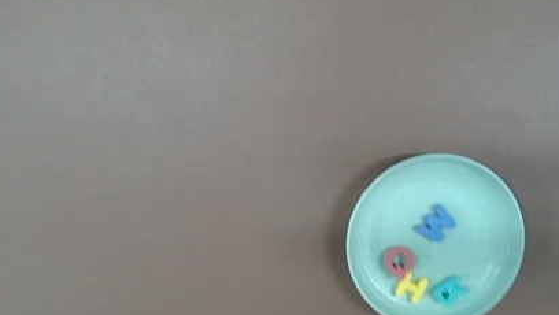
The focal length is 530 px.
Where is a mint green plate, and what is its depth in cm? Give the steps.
Location: (466, 243)
Endpoints: (371, 306), (499, 178)
Size in pixels = sqrt((499 - 371)^2 + (306 - 178)^2) = 181 px
Physical size ≈ 19.9 cm
Depth = focal length * physical size / size in pixels = 530 * 19.9 / 181 = 58.3 cm
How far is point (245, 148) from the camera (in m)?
0.588
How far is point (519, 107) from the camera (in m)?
0.589
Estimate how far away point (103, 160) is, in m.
0.586
